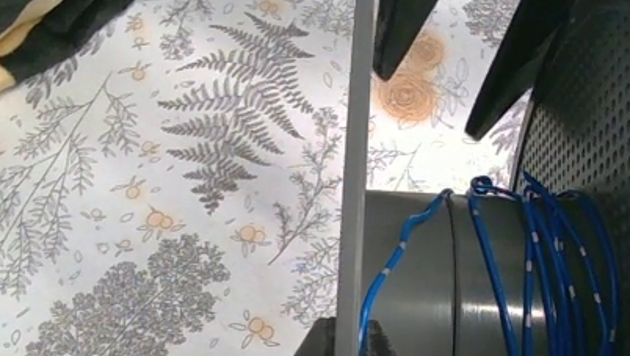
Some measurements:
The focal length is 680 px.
Which is nearer to the camera, would you say: the point at (221, 154) or the point at (599, 5)? The point at (599, 5) is the nearer one.
Report the depth value at the point at (210, 223). Use mm. A rough figure will do. I'd say 444 millimeters.
How far is it from the point at (447, 347) over to the point at (221, 154)? Use mm. A rough figure will do. 330 millimeters
